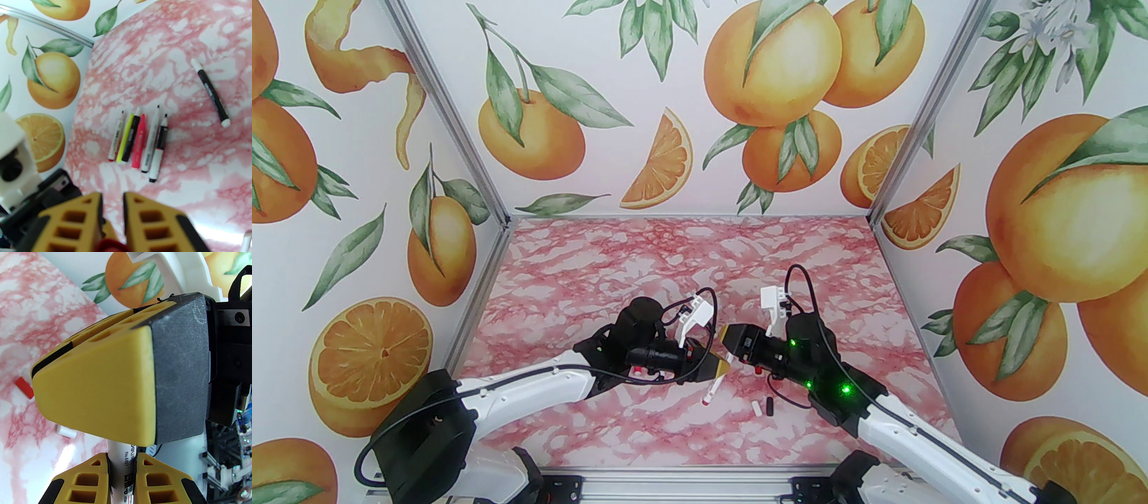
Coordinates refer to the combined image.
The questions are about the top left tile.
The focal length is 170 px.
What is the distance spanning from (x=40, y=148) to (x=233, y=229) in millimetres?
749

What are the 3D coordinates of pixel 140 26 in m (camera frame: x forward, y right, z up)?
(0.475, 0.052, 0.313)

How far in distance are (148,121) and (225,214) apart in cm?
24.7

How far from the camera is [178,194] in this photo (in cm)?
26.5

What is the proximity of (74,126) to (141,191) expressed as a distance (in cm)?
44.2

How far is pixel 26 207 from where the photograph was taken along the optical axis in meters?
0.112

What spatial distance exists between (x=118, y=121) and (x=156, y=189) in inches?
7.81

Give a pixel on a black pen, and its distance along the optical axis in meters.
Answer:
(212, 93), 0.245 meters

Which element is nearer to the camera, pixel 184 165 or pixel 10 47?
pixel 184 165

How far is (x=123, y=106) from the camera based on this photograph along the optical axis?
0.447 meters

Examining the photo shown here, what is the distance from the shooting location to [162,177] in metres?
0.303

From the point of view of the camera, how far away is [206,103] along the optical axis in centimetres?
26.5

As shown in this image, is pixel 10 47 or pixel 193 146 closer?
pixel 193 146

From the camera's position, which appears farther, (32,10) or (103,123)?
(32,10)

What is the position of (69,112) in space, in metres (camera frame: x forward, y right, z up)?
(0.770, -0.263, 0.061)

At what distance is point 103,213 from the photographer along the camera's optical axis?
1.305 feet

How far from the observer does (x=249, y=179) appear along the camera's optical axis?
178 mm

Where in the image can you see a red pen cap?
(111,247)

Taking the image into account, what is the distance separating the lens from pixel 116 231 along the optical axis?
0.346 m
